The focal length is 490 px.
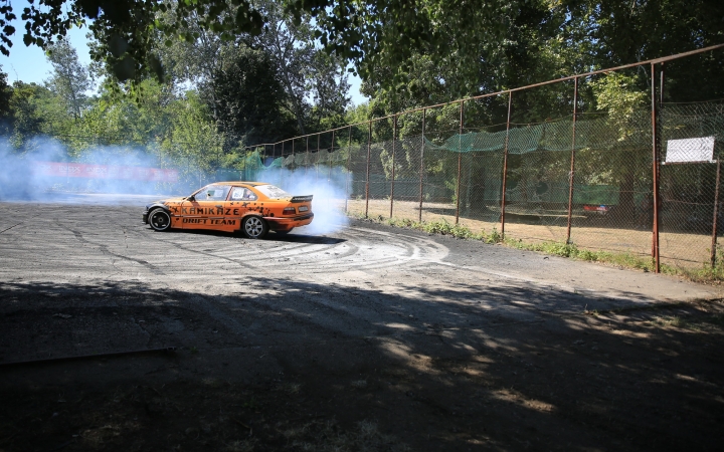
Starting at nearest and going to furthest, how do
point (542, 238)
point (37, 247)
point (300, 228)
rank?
point (37, 247) → point (542, 238) → point (300, 228)

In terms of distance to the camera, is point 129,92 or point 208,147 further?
point 208,147

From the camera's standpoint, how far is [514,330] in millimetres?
5336

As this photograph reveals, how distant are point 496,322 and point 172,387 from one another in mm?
3551

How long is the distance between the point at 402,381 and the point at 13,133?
132 ft

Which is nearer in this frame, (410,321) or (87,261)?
(410,321)

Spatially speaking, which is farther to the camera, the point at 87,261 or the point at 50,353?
the point at 87,261

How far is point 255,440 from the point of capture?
291 centimetres

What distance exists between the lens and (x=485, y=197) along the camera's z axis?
20.1 metres

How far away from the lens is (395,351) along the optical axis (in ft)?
15.1

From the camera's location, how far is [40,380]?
11.7 ft

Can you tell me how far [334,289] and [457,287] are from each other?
1.88 m

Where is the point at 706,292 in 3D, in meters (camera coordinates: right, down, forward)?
(5.25, 1.02, 7.52)

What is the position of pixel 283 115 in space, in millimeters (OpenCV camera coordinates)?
(-7825, -11015, 48906)

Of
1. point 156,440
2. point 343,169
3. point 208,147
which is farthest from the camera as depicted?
point 208,147

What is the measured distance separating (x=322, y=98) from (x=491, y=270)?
45.3 meters

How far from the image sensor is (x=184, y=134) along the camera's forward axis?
35906mm

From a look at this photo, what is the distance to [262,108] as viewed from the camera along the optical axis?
4394cm

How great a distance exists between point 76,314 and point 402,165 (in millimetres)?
20262

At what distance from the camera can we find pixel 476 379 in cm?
401

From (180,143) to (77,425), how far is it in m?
36.0

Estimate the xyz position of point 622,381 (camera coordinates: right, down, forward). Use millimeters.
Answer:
(2147, 1278, 4059)

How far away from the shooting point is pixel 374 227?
17016 mm
